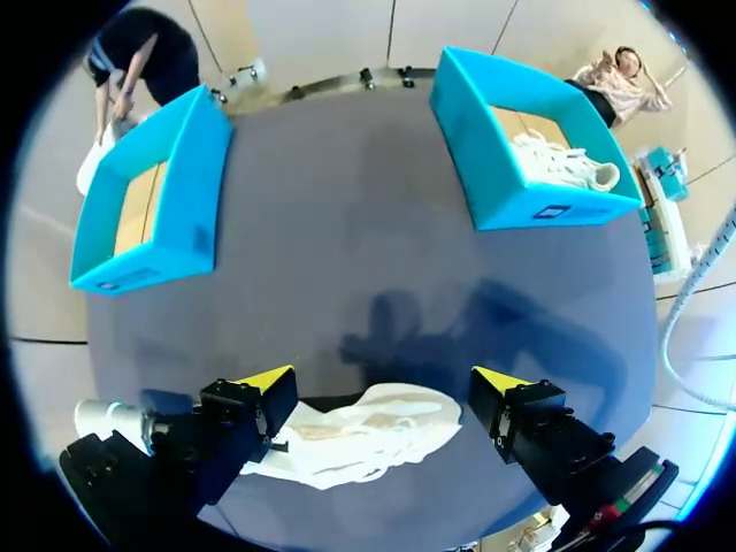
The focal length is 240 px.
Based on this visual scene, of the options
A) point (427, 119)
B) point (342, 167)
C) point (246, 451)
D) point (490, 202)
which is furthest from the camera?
point (427, 119)

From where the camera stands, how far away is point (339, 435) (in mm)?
200

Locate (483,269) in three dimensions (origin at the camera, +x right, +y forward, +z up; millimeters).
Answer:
(147, 337, 19)

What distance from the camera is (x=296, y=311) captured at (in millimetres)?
311

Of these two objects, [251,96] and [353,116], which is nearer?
[353,116]

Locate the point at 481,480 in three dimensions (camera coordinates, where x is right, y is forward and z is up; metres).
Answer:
(0.166, 0.287, -0.338)

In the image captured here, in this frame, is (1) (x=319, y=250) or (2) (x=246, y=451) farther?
(1) (x=319, y=250)

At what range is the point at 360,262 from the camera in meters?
0.33

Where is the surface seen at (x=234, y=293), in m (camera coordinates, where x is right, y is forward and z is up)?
(-0.221, 0.307, -0.016)

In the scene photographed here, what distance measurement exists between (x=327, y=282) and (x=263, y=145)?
28.4 centimetres

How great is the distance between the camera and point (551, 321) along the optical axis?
33.4cm

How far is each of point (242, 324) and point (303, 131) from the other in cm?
33.9

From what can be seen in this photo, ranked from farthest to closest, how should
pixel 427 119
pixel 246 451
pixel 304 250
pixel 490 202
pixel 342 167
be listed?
pixel 427 119
pixel 342 167
pixel 304 250
pixel 490 202
pixel 246 451

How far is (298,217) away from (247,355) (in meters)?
0.21

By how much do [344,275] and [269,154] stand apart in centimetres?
25.7

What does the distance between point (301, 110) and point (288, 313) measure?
1.238 feet

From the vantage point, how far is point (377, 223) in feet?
1.10

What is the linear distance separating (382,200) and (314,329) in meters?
0.21

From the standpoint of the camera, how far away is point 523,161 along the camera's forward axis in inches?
11.52

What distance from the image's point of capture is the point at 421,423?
22.7 cm

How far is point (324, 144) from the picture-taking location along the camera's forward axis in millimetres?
351

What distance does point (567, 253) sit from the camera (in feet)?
1.17
